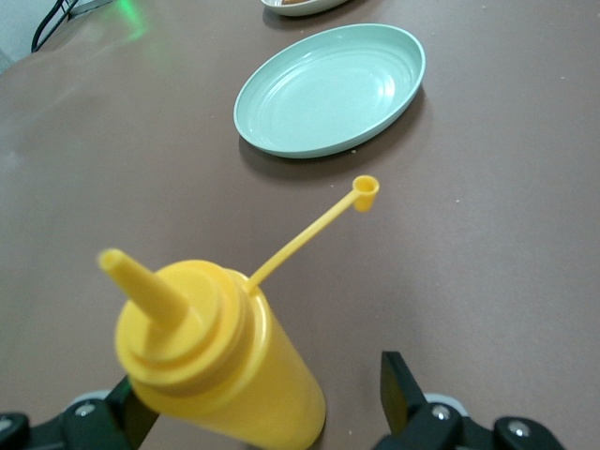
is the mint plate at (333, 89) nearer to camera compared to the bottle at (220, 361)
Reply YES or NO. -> NO.
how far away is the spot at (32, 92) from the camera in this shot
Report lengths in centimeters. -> 71.2 cm.
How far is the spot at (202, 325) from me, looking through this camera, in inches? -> 3.6 in.
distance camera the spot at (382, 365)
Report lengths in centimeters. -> 14.2 cm.
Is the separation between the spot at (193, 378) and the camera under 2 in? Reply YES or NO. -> NO.
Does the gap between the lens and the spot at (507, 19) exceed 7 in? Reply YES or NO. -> YES.
